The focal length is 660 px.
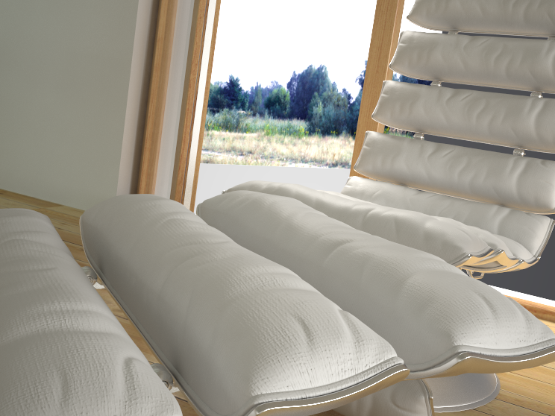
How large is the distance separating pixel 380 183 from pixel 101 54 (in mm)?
1483

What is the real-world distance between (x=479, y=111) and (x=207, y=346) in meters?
1.34

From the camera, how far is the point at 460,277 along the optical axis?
0.57 metres

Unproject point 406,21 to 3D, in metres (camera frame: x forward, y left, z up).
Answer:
(2.25, -0.45, 0.65)

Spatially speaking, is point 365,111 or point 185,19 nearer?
point 185,19

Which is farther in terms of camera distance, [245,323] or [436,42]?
[436,42]

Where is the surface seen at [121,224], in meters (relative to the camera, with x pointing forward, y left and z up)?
(0.76, 0.18, -0.02)

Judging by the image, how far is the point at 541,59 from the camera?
1603 millimetres

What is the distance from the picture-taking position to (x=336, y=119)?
24140mm

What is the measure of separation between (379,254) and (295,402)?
0.76 ft

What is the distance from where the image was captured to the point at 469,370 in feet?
1.66

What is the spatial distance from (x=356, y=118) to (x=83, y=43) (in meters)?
22.8

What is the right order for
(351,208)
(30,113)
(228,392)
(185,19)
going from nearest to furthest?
(228,392) → (351,208) → (185,19) → (30,113)

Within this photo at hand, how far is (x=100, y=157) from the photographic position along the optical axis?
2.73m

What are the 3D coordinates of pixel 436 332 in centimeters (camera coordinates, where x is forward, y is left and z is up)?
(51, -12, -10)

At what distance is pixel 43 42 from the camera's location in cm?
283

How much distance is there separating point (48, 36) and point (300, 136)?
66.4 ft

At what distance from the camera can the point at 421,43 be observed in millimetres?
1809

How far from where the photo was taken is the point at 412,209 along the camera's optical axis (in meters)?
1.64

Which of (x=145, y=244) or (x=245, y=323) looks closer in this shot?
(x=245, y=323)

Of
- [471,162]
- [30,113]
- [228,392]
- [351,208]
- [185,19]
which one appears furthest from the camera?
[30,113]

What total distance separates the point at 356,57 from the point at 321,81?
212cm

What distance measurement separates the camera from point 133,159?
2758 mm
